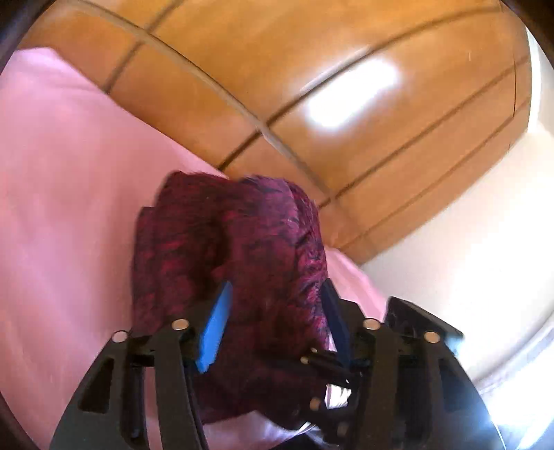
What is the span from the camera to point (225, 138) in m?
0.496

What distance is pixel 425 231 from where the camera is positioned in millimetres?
1163

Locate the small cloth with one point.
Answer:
[239,277]

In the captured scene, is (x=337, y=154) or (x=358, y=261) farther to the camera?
(x=358, y=261)

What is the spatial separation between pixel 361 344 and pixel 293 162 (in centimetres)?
59.9

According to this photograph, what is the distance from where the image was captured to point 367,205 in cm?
86.7

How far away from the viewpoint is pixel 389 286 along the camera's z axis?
4.092 ft

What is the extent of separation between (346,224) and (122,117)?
36.01 inches

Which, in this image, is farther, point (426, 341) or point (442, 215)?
point (442, 215)

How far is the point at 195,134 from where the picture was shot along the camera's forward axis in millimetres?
459

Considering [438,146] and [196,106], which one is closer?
[196,106]

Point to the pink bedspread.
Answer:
[62, 194]

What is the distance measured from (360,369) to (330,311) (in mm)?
35

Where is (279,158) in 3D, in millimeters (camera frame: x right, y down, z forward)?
(3, -218, 589)

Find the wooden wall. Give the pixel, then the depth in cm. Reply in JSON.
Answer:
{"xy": [312, 80], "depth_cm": 42.1}

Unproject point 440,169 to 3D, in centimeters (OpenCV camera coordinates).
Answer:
(76.7, -30.7, 77.3)

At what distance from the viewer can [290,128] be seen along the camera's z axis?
520mm

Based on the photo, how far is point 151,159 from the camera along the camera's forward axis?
0.287 meters

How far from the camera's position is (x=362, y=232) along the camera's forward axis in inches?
40.54

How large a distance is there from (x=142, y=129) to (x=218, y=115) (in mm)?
196
